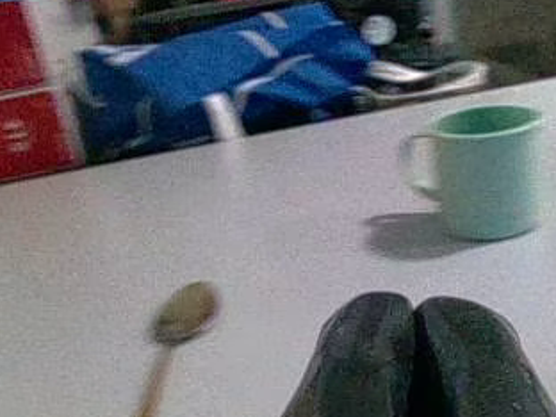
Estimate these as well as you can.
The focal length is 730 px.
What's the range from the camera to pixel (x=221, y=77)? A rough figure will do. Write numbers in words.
ninety-one centimetres
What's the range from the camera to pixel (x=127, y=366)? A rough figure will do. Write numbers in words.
forty-four centimetres
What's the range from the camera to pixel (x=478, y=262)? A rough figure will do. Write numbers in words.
forty-eight centimetres
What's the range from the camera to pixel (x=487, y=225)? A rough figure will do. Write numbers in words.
fifty centimetres
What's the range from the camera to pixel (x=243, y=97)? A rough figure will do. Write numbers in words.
ninety-two centimetres
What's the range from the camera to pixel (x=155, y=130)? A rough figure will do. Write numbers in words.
ninety-four centimetres
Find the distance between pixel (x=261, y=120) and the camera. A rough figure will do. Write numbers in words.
ninety-four centimetres
